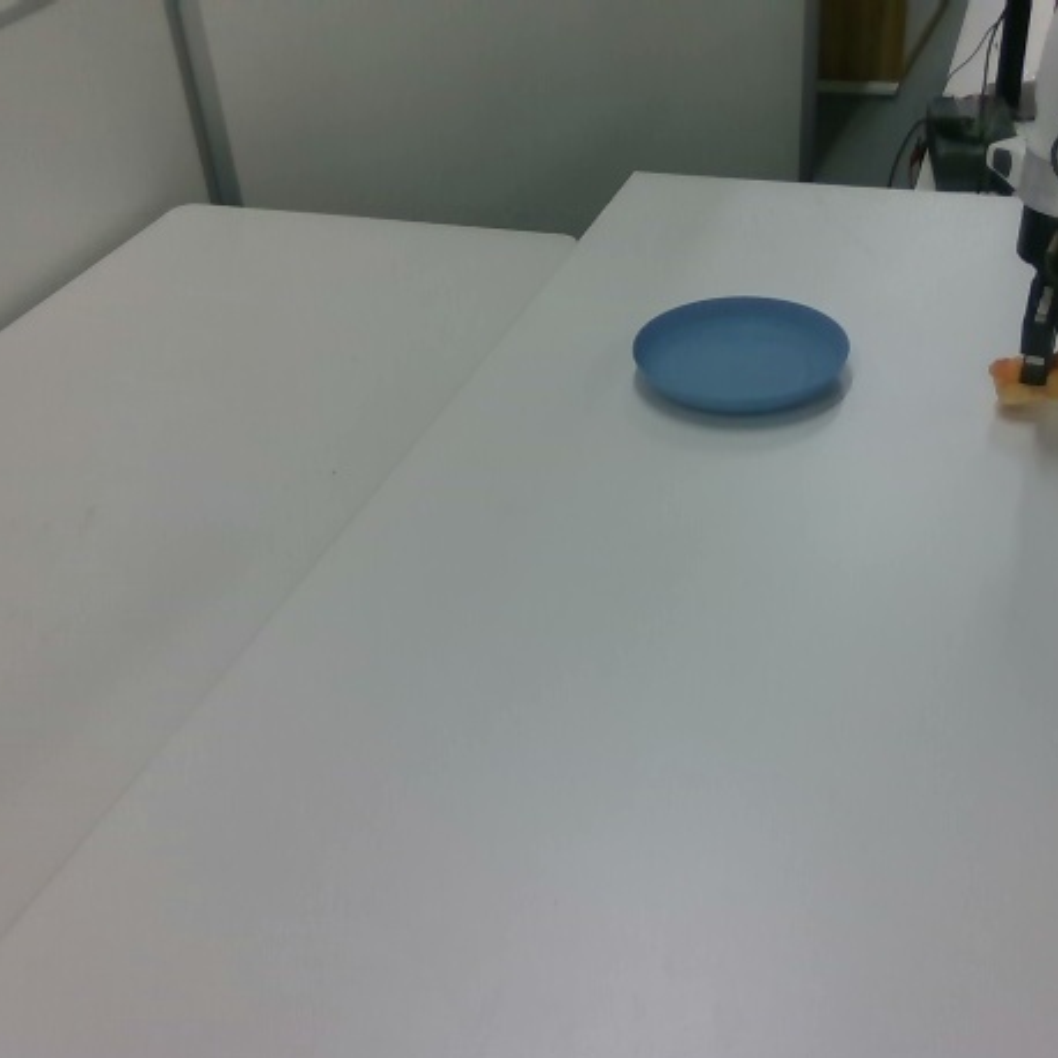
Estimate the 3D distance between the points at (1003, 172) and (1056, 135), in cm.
9.1
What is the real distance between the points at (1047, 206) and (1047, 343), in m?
0.126
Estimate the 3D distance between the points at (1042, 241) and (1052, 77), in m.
0.144
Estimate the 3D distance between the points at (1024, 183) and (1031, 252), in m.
0.062
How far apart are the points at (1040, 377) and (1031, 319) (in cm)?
9.4
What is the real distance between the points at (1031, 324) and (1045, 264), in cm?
5.3
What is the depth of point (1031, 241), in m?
1.242
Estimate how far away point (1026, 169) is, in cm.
121.2
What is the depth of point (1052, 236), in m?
1.226
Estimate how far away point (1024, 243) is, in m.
1.252
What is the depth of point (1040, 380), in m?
1.333
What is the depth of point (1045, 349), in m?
1.279
